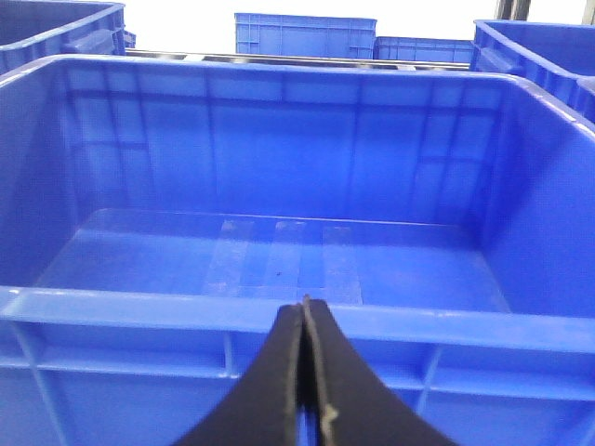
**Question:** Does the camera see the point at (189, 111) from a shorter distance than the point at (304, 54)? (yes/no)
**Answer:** Yes

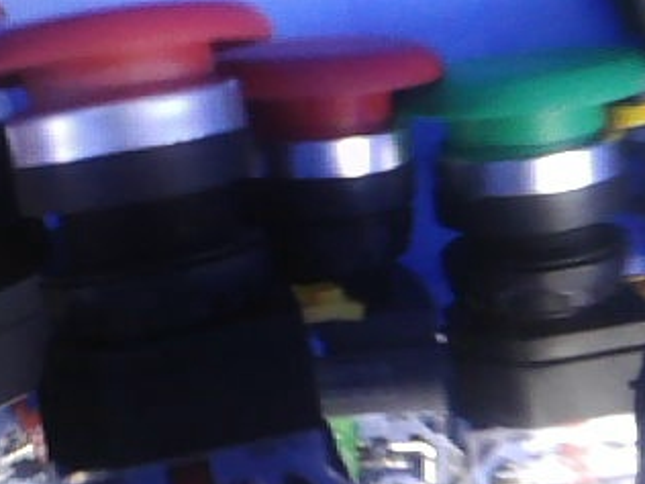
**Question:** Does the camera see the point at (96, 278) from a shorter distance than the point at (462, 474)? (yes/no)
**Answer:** Yes

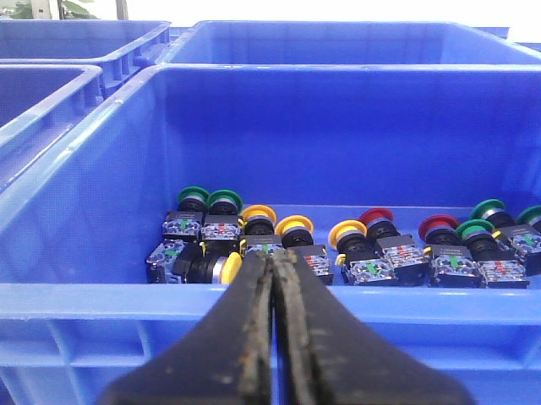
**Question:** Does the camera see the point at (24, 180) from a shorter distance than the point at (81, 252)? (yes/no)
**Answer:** Yes

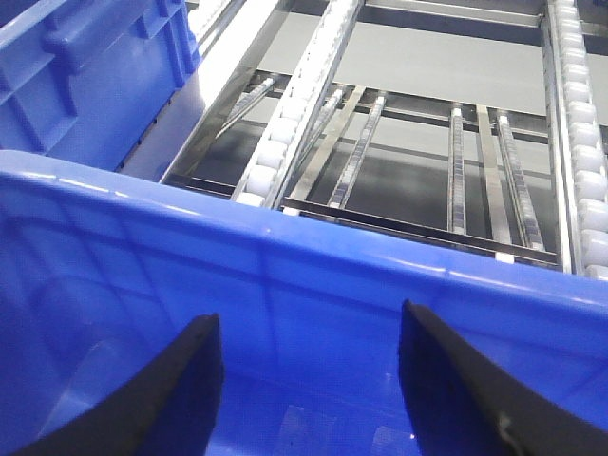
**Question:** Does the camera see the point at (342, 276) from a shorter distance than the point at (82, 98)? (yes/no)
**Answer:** Yes

